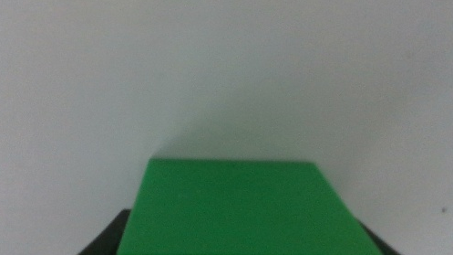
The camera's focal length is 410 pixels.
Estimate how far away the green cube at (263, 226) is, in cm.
9.4
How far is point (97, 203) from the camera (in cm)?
12.2
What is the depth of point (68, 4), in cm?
10.8
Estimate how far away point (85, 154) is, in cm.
11.8
